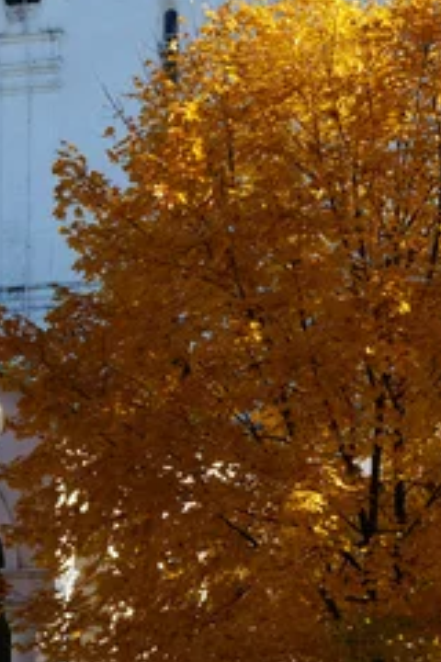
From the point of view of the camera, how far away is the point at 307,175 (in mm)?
11522

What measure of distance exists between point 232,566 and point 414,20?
3.73 m

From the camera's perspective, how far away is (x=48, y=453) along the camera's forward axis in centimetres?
1152

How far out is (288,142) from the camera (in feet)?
37.9

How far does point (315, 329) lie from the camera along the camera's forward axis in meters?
10.8

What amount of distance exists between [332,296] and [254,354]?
0.58 meters

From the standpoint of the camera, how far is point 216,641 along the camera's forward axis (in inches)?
423

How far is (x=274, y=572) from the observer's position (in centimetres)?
1055

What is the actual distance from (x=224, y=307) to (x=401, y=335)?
3.49 ft

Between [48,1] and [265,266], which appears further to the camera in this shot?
[48,1]

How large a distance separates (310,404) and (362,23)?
9.29ft

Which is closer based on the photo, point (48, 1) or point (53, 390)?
point (53, 390)

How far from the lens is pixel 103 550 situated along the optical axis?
1150 centimetres

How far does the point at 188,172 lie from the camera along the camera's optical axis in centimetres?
1152

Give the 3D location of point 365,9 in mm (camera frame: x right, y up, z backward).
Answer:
(1053, 2330, -13386)

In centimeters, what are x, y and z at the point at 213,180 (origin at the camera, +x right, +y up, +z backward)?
(-4, 93, -1146)

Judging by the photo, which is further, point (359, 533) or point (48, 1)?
point (48, 1)

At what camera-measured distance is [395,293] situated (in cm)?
1066

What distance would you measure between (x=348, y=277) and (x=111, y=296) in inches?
62.1

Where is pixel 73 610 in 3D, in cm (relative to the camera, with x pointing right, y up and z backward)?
(-93, -176, -1185)

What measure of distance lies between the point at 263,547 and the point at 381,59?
10.9 feet
